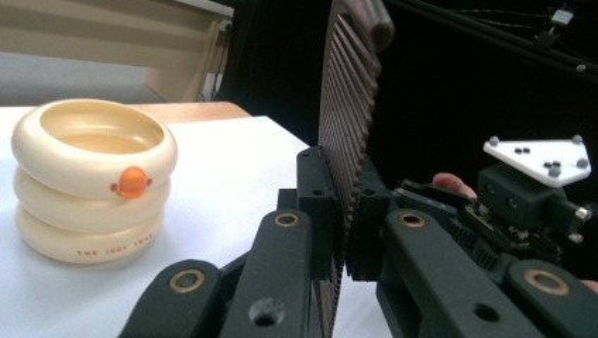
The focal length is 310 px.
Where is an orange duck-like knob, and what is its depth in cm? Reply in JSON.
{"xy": [131, 182], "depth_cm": 20.2}
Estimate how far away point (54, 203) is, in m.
0.20
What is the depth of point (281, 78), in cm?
142.0
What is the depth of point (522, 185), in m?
0.20
